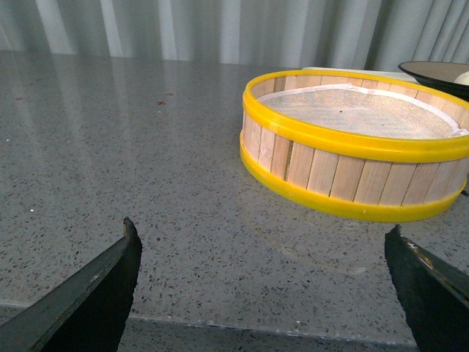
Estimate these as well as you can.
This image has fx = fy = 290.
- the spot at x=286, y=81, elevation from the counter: 0.06 m
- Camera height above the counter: 0.14 m
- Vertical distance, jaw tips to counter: 0.07 m
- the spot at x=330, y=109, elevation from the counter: 0.03 m
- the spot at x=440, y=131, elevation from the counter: 0.03 m
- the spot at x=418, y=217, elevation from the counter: 0.00 m
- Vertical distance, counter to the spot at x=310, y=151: 0.05 m
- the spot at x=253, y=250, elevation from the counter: 0.00 m
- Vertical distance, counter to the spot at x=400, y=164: 0.05 m
